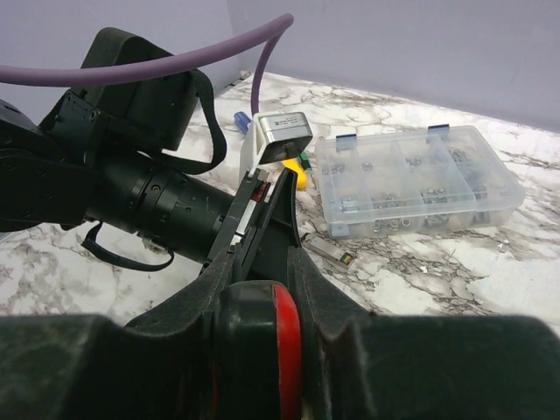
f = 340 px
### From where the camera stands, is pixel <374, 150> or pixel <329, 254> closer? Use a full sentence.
Comparing pixel <374, 150> and pixel <329, 254>, the smaller distance from the camera belongs to pixel <329, 254>.

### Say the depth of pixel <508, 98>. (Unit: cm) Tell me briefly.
The distance between the lens and pixel <508, 98> is 48.8 centimeters.

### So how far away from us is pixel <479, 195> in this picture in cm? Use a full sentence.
From the viewpoint of this photo, pixel <479, 195> is 34.8 centimeters away.

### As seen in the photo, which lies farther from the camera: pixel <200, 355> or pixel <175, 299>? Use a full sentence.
In terms of distance to the camera, between pixel <200, 355> and pixel <175, 299> the larger belongs to pixel <175, 299>.

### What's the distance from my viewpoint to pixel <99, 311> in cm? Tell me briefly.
The z-distance from the camera to pixel <99, 311> is 34.9 centimeters.

